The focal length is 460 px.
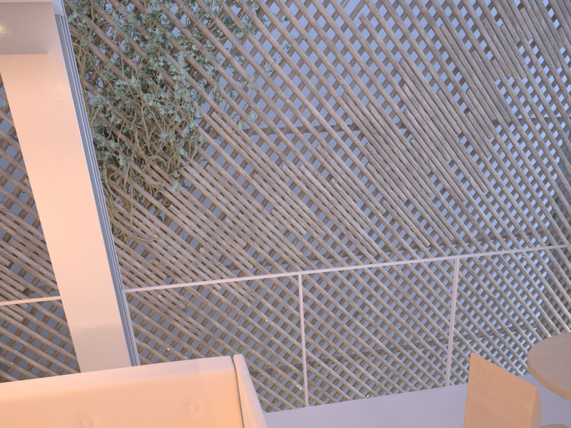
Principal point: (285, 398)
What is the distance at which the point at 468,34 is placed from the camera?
2861mm

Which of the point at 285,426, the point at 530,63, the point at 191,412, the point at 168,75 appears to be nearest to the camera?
the point at 191,412

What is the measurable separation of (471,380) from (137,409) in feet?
2.43

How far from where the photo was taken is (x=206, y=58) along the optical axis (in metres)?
2.47

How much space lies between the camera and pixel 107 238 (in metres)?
1.34

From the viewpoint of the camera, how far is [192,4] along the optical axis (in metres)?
2.38

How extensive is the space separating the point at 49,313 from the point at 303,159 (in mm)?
1805

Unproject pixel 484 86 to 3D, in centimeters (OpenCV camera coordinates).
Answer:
(131, -205, 302)

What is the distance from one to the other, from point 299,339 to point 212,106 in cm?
153

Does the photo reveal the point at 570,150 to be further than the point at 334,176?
Yes

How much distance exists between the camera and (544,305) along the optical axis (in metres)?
4.07

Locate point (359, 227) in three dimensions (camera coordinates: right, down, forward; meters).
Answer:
(0.50, -1.16, 3.11)

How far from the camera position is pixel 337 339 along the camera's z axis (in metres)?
3.44

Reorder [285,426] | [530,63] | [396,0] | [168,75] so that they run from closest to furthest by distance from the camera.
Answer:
1. [285,426]
2. [168,75]
3. [396,0]
4. [530,63]

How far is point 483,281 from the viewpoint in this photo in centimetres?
364

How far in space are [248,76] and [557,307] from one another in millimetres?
3083

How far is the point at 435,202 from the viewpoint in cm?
327

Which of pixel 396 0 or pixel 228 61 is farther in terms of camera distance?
pixel 396 0

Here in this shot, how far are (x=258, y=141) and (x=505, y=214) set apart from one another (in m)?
1.93

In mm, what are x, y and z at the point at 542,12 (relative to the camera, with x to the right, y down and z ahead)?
(1653, -2480, 2947)

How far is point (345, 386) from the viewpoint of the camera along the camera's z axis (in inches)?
142

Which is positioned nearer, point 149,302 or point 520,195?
point 149,302

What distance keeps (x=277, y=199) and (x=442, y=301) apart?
1493 millimetres
